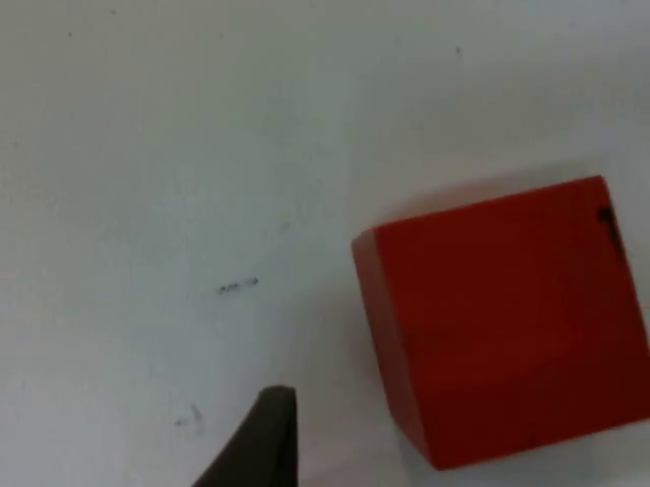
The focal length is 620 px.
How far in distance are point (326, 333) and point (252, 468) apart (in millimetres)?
90

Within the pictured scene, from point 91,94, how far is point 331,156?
0.219ft

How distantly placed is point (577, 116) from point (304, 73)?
0.08 meters

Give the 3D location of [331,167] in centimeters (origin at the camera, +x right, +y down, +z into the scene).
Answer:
(0.2, -2.6, 17.2)

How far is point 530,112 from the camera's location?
6.92 inches

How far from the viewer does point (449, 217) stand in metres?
0.12

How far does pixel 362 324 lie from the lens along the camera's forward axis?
170mm

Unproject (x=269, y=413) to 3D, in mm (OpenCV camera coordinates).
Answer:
(-9, 24, 99)

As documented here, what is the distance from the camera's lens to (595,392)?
0.12m

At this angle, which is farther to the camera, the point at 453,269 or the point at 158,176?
the point at 158,176

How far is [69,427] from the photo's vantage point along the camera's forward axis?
16.4 cm

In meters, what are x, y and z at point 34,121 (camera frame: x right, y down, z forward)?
(-0.077, -0.037, 0.167)

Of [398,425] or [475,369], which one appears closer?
[475,369]

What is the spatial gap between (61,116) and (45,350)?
6.3cm

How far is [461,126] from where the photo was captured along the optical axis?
17.4cm

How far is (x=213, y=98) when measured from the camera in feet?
0.56

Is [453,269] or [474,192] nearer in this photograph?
[453,269]

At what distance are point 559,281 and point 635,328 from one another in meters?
0.02

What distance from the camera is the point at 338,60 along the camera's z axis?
0.567ft

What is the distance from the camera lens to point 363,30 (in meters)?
0.17
